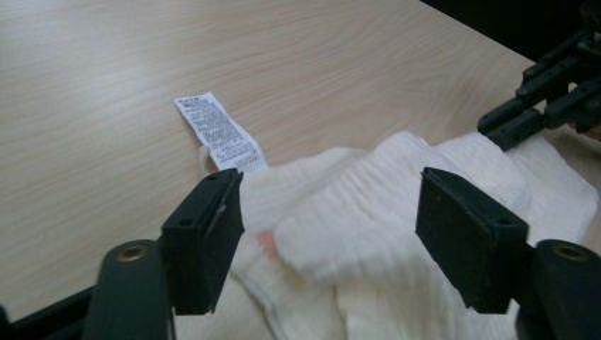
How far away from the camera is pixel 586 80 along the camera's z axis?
0.236 meters

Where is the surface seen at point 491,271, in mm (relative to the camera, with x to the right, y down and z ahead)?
(43, 23, 69)

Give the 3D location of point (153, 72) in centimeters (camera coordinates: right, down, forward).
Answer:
(-11.6, -7.7, 24.1)

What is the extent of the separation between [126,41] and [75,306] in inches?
10.33

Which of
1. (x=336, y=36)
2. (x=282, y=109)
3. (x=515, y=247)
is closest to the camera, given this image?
(x=515, y=247)

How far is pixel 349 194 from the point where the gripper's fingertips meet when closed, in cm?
7.7

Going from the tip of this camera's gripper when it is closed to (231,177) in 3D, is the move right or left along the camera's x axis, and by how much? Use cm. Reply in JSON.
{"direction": "left", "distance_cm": 3.1}

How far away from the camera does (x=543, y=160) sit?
0.275 metres

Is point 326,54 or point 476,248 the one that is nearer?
point 476,248

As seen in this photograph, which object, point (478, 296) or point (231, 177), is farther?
point (231, 177)

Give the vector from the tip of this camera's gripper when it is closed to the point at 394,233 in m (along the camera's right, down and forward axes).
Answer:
(0.042, 0.027, 0.057)

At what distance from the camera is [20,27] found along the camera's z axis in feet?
0.783

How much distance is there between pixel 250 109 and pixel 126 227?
0.123m

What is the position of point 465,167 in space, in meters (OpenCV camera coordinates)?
(0.125, -0.002, 0.232)

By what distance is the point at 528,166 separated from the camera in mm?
266

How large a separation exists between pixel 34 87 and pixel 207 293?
223 mm

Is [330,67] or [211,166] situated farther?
[330,67]

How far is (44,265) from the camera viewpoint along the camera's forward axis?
5.53 inches

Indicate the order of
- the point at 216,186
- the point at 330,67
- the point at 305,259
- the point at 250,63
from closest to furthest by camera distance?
the point at 216,186
the point at 305,259
the point at 250,63
the point at 330,67

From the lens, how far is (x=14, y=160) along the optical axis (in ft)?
0.553

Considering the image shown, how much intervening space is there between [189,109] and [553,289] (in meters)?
0.222

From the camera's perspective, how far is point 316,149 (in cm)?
22.9

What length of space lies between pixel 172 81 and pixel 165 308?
0.735ft

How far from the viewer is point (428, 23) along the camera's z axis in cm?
45.0

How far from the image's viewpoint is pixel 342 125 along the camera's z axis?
0.253 m

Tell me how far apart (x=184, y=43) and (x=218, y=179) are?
232mm

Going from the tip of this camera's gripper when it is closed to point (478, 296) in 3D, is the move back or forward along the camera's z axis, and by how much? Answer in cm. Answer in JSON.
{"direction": "back", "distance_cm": 4.2}
